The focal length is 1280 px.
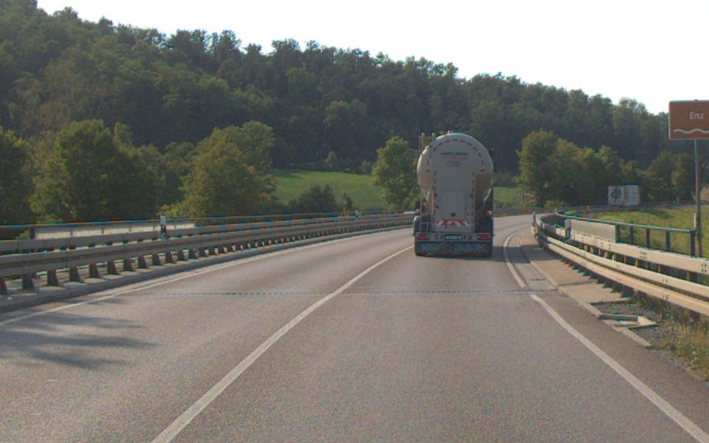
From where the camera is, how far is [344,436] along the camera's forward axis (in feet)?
27.8

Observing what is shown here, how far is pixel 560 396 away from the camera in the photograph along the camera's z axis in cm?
1020

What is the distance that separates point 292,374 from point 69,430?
318 cm

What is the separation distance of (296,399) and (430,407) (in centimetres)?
109

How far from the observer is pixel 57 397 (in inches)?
397

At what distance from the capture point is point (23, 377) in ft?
36.9

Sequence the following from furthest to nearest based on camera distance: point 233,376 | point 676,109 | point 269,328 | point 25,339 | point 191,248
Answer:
1. point 191,248
2. point 676,109
3. point 269,328
4. point 25,339
5. point 233,376

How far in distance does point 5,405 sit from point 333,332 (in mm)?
6075

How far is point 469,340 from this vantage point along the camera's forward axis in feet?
47.3

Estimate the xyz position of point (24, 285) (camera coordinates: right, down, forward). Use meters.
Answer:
(-5.58, 1.03, 22.04)

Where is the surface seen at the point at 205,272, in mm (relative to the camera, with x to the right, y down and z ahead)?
(-3217, 1062, 27831)

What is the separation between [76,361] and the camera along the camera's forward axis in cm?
1234

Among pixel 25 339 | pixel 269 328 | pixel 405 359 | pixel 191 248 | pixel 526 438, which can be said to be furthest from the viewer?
pixel 191 248

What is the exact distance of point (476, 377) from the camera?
37.0 feet

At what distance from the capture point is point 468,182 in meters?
39.8

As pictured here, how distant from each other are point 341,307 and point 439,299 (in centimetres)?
241

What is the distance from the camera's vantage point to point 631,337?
1498 cm

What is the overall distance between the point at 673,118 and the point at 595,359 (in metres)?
8.84

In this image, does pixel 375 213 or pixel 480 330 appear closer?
pixel 480 330

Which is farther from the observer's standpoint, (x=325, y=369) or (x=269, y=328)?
(x=269, y=328)

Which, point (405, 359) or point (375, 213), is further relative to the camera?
point (375, 213)

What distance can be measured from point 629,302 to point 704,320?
5074mm

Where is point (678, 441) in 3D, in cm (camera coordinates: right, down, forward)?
(212, 138, 829)
